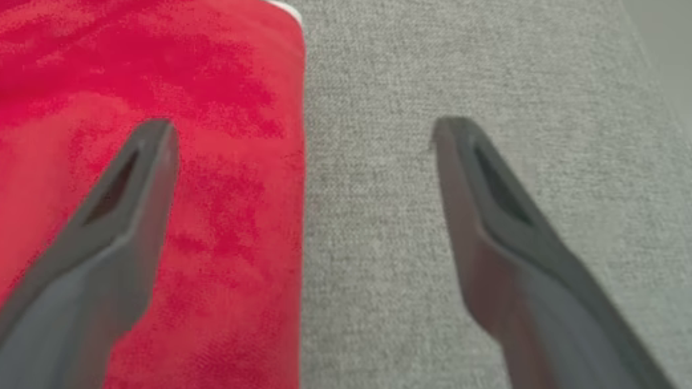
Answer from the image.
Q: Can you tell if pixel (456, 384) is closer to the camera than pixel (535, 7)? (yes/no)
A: yes
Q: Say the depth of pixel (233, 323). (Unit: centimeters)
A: The camera is 12.9cm from pixel (233, 323).
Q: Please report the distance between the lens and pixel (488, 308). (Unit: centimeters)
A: Roughly 8.8cm.
